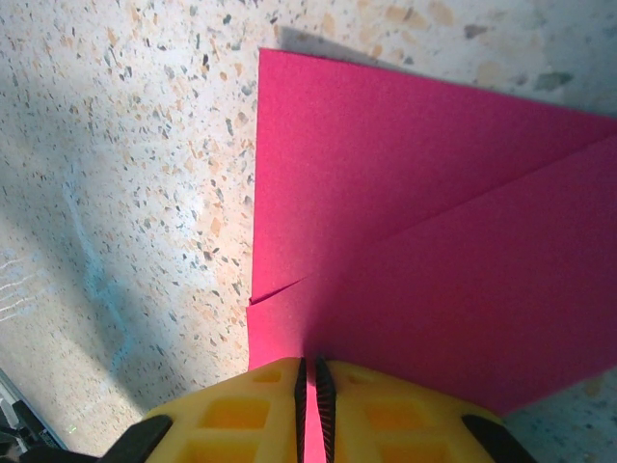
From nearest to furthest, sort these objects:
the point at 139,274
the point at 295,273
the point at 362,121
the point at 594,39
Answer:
the point at 594,39 → the point at 362,121 → the point at 295,273 → the point at 139,274

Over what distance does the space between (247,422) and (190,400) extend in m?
0.012

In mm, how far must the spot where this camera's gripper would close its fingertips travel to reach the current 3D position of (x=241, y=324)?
28

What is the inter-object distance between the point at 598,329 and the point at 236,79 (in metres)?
0.076

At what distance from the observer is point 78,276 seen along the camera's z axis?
0.587 feet

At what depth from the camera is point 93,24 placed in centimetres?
10.0

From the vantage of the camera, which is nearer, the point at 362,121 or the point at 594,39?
the point at 594,39

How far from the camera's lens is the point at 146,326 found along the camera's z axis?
151 mm

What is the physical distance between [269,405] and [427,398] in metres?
0.029

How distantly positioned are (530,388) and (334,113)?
56 millimetres

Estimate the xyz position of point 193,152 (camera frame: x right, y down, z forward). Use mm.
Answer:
(-29, -21, 94)

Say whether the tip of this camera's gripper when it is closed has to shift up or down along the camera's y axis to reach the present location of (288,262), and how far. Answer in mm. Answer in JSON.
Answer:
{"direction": "up", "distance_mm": 28}

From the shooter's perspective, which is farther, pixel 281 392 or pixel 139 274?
pixel 139 274

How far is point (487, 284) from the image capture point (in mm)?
60

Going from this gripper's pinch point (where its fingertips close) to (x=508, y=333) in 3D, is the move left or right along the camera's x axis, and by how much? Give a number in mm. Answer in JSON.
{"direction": "right", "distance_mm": 31}

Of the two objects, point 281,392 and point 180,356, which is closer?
point 281,392

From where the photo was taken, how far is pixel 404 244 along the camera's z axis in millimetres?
67

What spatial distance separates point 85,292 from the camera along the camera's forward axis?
0.182 m

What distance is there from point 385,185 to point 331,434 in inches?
1.95

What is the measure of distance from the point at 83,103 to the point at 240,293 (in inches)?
3.14

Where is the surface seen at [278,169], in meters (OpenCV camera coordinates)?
(-0.007, -0.014, 0.077)

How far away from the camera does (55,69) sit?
0.401ft

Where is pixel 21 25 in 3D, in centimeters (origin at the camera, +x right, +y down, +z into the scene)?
(-9.6, -7.0, 12.5)

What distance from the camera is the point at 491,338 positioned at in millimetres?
63

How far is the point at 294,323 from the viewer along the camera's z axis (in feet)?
0.300

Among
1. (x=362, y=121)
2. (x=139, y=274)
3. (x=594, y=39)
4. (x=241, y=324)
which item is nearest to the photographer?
(x=594, y=39)

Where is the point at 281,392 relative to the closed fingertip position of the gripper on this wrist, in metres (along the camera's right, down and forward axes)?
(-0.007, -0.005, -0.022)
